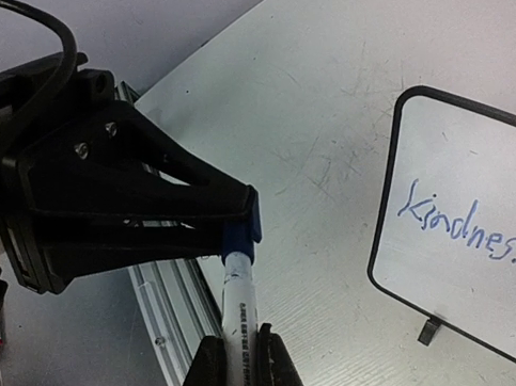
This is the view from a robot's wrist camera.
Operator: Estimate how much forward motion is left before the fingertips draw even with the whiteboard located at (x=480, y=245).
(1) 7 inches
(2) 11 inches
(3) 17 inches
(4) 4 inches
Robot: (4)
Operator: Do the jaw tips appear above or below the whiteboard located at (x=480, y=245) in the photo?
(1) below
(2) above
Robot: (1)
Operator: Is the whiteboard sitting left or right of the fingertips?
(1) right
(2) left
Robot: (1)
